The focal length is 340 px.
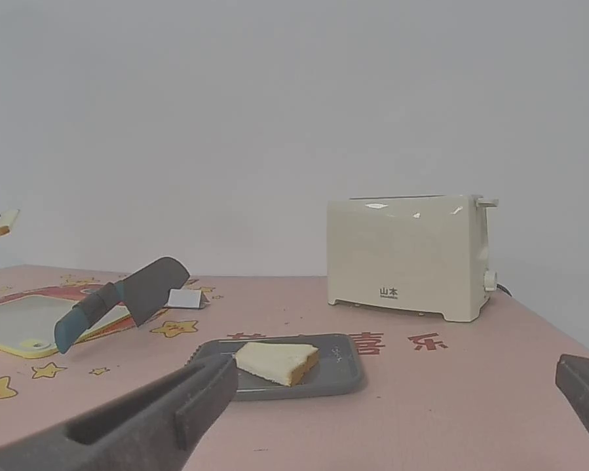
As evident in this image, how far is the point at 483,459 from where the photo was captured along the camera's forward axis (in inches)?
6.58

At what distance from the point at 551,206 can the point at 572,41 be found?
42.1cm

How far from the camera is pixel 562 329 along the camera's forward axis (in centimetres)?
62.4

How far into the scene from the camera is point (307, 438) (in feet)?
0.728

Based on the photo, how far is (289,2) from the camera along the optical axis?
0.688 metres

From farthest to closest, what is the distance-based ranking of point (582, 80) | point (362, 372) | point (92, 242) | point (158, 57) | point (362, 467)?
point (92, 242) → point (158, 57) → point (582, 80) → point (362, 372) → point (362, 467)

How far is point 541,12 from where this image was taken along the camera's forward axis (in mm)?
552

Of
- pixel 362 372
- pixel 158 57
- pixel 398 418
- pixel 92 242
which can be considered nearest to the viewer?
pixel 398 418

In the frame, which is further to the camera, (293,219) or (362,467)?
(293,219)

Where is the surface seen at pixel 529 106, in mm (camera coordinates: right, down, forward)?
(502, -282, 589)

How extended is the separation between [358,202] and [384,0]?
516 millimetres

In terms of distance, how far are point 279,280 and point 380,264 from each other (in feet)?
0.987

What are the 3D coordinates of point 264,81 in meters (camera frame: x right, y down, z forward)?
(-0.078, -0.333, 0.718)

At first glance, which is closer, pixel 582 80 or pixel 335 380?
pixel 335 380

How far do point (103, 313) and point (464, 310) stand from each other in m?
0.432

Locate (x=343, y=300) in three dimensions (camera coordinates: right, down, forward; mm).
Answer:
(70, 97, 505)

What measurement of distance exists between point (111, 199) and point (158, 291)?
43.4cm

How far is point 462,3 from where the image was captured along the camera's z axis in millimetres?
597

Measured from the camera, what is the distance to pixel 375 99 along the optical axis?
667 mm

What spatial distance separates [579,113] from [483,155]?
0.274m

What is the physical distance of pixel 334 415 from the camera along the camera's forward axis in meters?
0.244

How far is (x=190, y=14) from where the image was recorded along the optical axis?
2.439ft

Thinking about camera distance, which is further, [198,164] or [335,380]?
[198,164]
